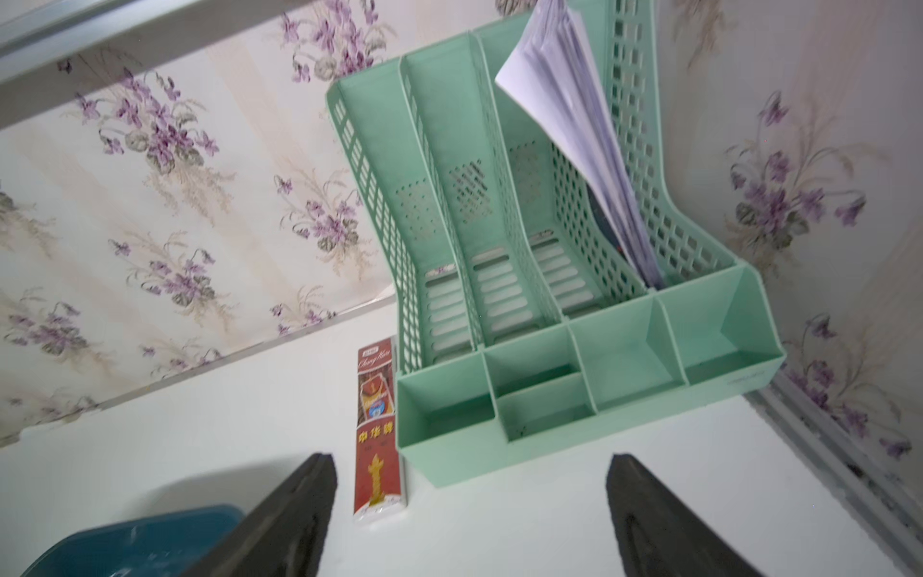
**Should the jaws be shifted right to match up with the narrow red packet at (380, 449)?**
no

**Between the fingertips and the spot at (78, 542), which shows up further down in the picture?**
the spot at (78, 542)

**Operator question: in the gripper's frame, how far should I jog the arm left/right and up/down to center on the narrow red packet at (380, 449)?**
left 8.6 cm and down 20.3 cm

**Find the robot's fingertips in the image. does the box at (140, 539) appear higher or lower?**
lower

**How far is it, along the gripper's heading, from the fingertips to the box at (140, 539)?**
about 12.0 cm

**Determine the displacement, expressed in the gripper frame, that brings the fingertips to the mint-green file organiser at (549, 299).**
right 8.6 cm, down 6.7 cm and forward 22.4 cm

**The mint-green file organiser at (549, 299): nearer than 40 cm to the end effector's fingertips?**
yes

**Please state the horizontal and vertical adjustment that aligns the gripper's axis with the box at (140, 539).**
left 32.5 cm and down 26.9 cm

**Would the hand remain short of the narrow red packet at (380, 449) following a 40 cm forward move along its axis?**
no

